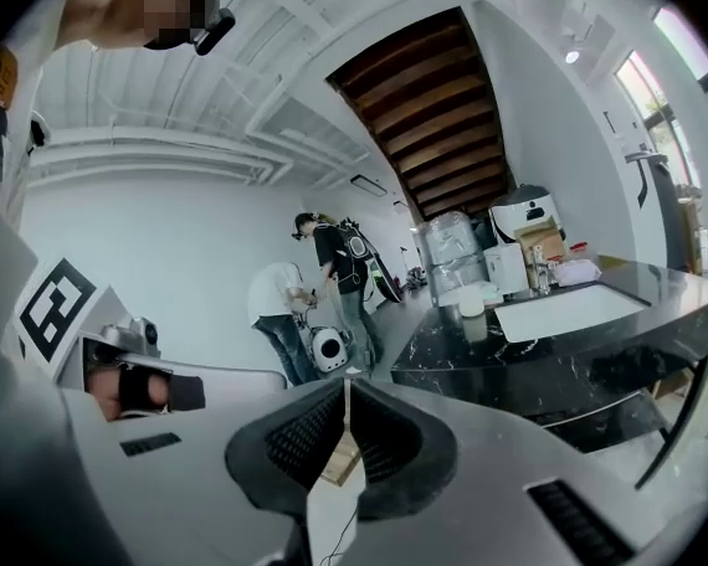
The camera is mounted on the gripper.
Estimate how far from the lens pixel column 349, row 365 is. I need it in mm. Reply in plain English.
Looking through the camera, pixel column 349, row 365 is about 1715 mm away.

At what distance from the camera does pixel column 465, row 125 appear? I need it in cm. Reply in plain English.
The camera sees pixel column 465, row 125 at a depth of 149.7 cm.

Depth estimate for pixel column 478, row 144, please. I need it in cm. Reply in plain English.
Pixel column 478, row 144 sits 165.9 cm from the camera.

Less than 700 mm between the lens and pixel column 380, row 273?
No.

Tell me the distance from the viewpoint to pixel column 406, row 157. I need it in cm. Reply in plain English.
In camera coordinates, pixel column 406, row 157 has a depth of 195.5 cm.

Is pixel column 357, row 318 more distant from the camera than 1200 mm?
Yes.

